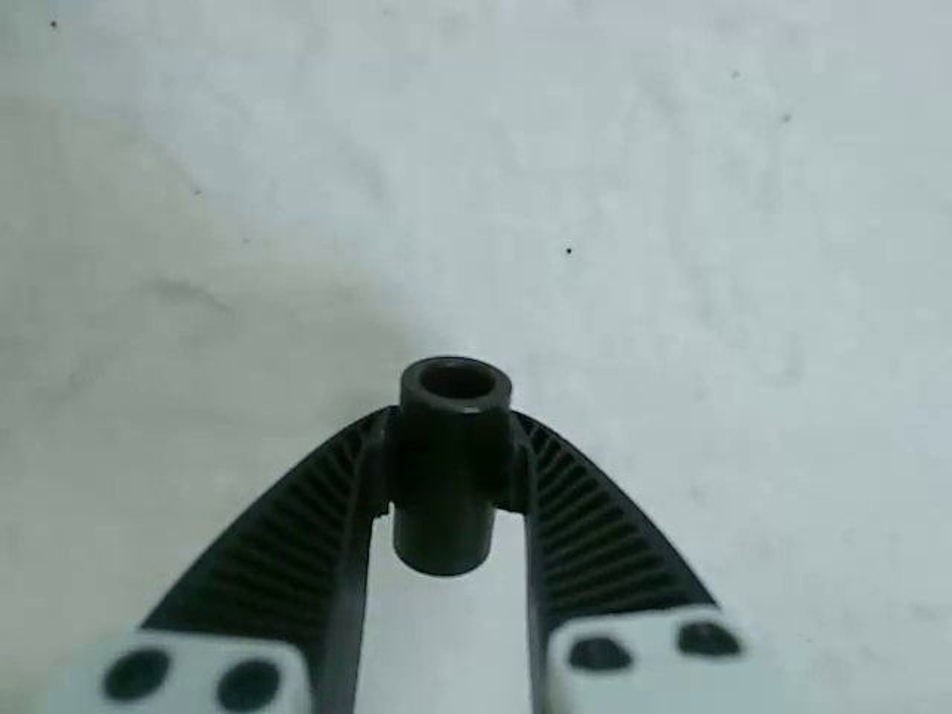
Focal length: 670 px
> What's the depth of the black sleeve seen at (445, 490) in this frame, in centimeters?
I'd say 12.0 cm.
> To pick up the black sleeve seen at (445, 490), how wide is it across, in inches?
0.9 in or so.
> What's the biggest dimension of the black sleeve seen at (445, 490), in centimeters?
Estimated 4.2 cm.
